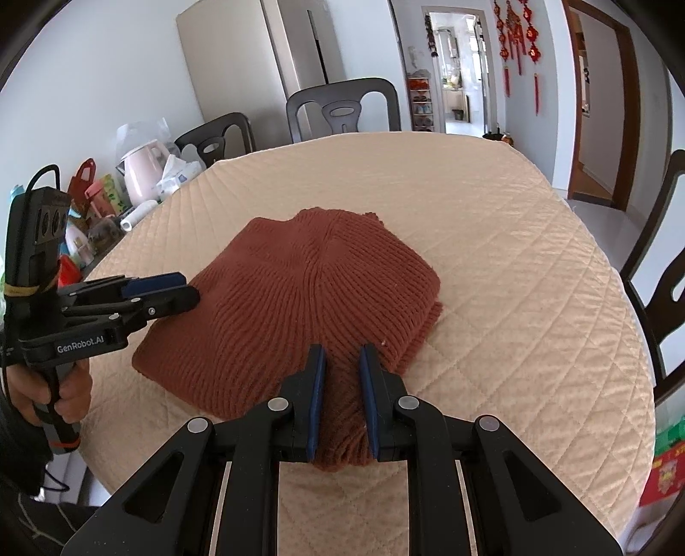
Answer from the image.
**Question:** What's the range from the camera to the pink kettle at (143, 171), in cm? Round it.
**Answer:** 59 cm

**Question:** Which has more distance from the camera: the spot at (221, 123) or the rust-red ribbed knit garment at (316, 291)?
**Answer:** the spot at (221, 123)

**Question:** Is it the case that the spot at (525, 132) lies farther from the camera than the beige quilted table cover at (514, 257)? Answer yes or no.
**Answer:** yes

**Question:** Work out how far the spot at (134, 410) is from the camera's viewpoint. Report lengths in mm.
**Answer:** 150 mm

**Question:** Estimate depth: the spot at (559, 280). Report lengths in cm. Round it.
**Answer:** 16 cm

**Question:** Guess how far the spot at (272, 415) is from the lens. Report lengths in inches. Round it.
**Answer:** 3 in

